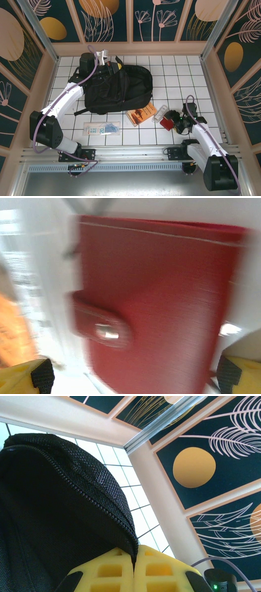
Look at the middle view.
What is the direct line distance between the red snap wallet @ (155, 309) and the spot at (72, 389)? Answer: Roughly 6 in in a straight line.
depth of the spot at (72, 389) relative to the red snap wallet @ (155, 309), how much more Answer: 4 in, approximately.
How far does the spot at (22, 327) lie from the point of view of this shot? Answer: It's 6 in away.
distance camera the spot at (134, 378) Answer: 4 in.
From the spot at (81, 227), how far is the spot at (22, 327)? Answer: I'd say 4 in.
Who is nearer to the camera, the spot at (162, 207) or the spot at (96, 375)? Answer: Going with the spot at (162, 207).
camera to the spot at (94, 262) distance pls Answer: Estimated at 3 in.
